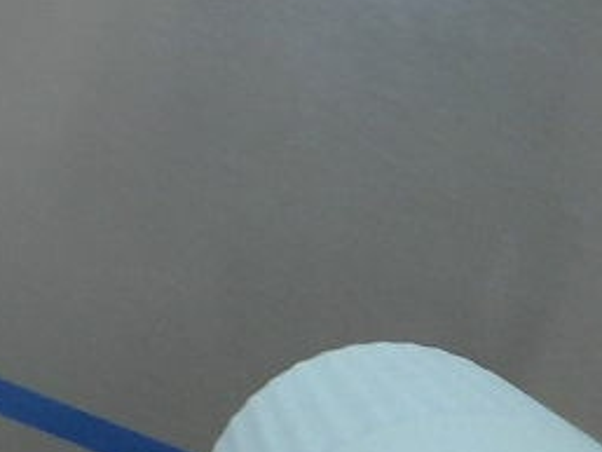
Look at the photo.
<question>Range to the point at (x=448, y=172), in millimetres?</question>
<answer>Close to 358 millimetres.</answer>
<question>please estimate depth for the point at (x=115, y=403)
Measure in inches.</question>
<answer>Roughly 13.5 inches from the viewpoint.</answer>
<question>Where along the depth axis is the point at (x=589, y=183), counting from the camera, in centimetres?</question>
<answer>Approximately 36.1 centimetres.</answer>
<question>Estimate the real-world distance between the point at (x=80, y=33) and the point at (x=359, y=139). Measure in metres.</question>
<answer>Best guess: 0.099 metres.</answer>
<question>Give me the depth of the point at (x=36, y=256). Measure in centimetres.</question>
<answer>Looks like 34.7 centimetres.</answer>
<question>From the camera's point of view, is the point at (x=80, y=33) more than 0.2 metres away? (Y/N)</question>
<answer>Y.</answer>
